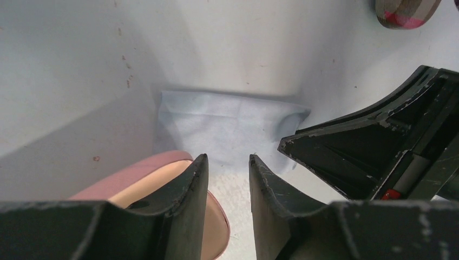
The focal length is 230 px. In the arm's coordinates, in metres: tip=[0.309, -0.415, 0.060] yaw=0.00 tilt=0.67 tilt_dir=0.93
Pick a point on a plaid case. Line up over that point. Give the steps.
Plaid case: pixel (402, 13)
Where the gripper would land: (204, 135)
Gap right in the picture ≈ 0.166 m
Gap up in the picture ≈ 0.092 m
Picture right, in the arm's axes = (cos(yaw), sin(yaw)) = (cos(0.00), sin(0.00)) = (1.000, 0.000)
Picture up, in the arm's axes = (-sin(yaw), cos(yaw)) = (0.000, 1.000)
Move = gap right × picture right + gap up × picture up = 0.166 × (1.000, 0.000) + 0.092 × (0.000, 1.000) = (0.166, 0.092) m
Target = tip + move = (0.309, -0.415) + (0.166, 0.092) = (0.475, -0.323) m
Distance to move = √(0.166² + 0.092²) = 0.190 m
Already lined up (within 0.02 m)? 0.190 ≥ 0.02, so no
